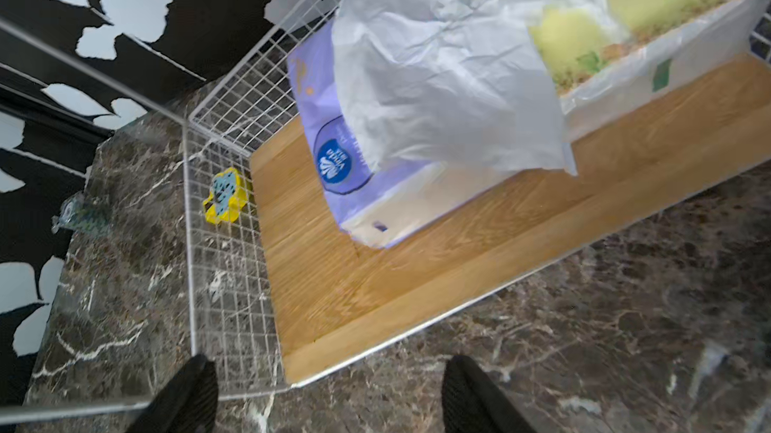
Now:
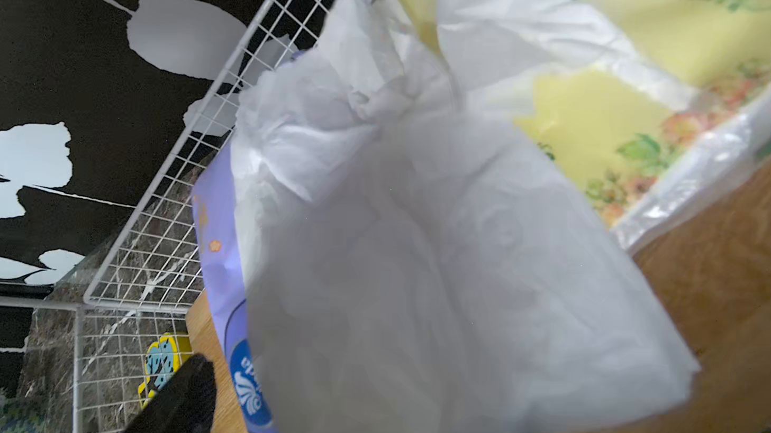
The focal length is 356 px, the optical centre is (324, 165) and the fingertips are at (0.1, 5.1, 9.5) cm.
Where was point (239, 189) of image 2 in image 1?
[338, 52]
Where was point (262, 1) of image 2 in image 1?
out of view
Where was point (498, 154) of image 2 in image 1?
[515, 48]
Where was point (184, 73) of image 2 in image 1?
out of view
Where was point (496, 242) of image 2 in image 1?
[498, 89]
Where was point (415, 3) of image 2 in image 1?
out of view
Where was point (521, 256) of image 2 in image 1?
[509, 97]
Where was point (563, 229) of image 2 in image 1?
[535, 89]
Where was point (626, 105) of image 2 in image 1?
[590, 35]
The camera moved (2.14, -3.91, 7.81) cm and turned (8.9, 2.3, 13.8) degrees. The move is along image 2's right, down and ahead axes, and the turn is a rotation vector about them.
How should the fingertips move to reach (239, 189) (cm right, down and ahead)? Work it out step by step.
In image 1: (338, 52)
Lens distortion: small, but non-square pixels can throw off triangulation
Estimated depth ~ 12.7 cm
Right of the camera = (x - centre x) * depth / focal length = (239 - 324) * 12.7 / 356 = -3.0 cm
Down from the camera = (y - centre y) * depth / focal length = (189 - 165) * 12.7 / 356 = 0.9 cm
From the fingertips = (right, down, depth) - fingertips = (-3.0, 0.9, 12.7) - (0.1, 5.1, 9.5) = (-3.1, -4.2, 3.2) cm
Between the fingers? no
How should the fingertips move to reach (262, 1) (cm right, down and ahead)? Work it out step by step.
In image 1: out of view, so can't triangulate
Estimated depth ~ 26.3 cm
Right of the camera ~ -4.6 cm
Down from the camera ~ -11.3 cm
From the fingertips = (right, down, depth) - fingertips = (-4.6, -11.3, 26.3) - (0.1, 5.1, 9.5) = (-4.7, -16.4, 16.8) cm
Between the fingers? no
